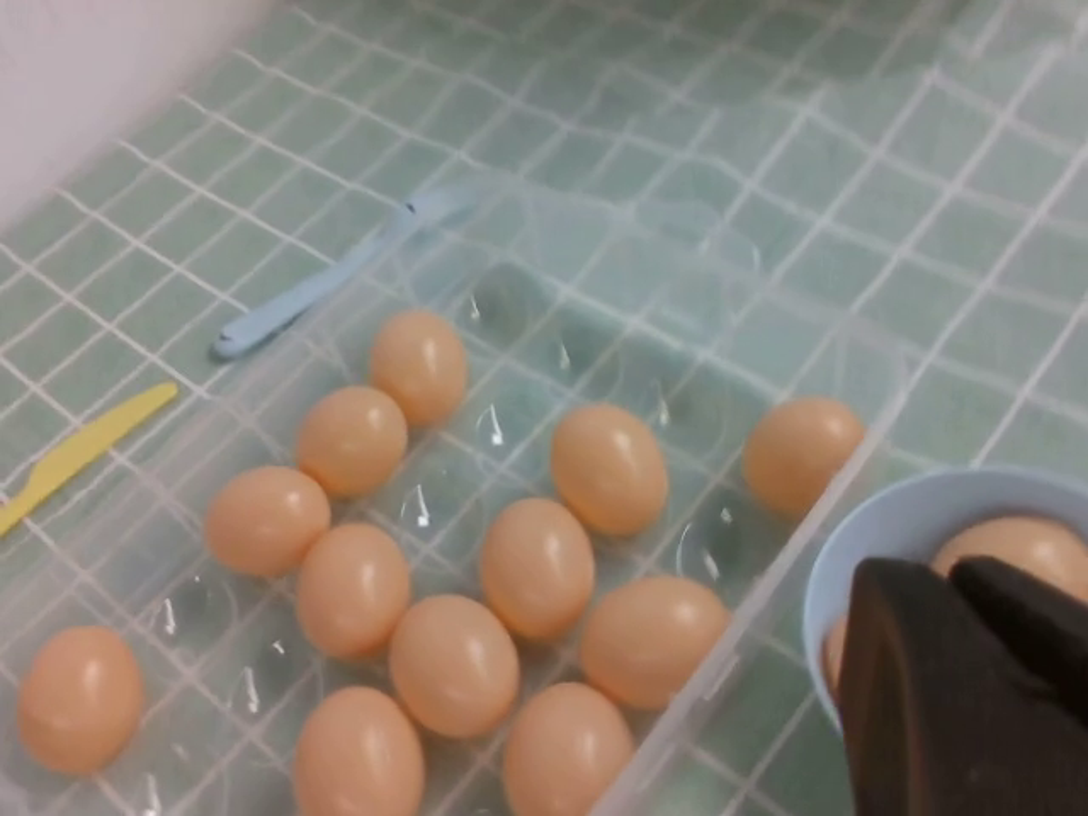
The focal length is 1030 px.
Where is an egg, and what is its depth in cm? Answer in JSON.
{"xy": [80, 689], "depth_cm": 37.2}
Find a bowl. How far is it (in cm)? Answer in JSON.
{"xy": [905, 522], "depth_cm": 36.6}
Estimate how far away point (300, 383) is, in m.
0.50
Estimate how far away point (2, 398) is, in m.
0.55
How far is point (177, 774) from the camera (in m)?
0.40
